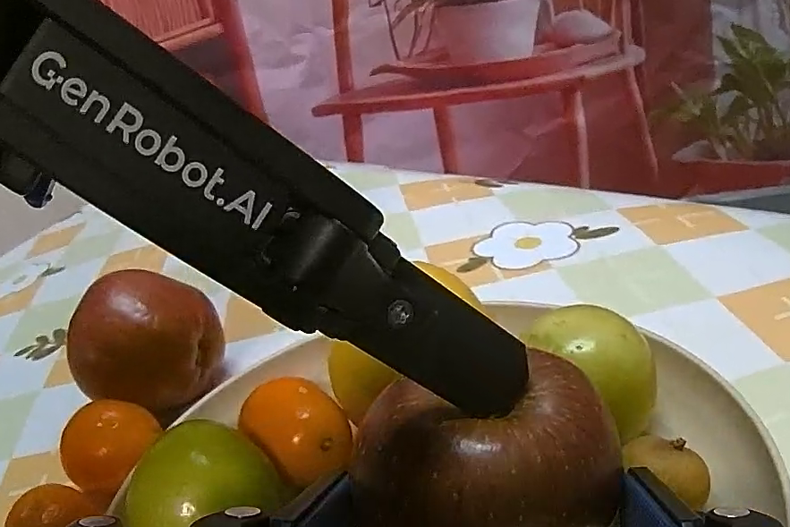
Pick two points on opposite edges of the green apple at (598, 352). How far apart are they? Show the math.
True size: about 4.2 cm
Endpoints: (556, 309), (653, 409)
Size in the image = sqrt((653 - 556)^2 + (409 - 309)^2) = 139 px
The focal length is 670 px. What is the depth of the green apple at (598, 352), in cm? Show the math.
Depth = focal length * true size / size in the image = 670 * 4.2 / 139 = 20.2 cm
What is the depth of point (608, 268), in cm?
31.4
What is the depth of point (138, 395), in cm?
23.6
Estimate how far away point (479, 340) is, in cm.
11.9
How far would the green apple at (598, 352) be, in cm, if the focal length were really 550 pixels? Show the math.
Depth = focal length * true size / size in the image = 550 * 4.2 / 139 = 16.6 cm
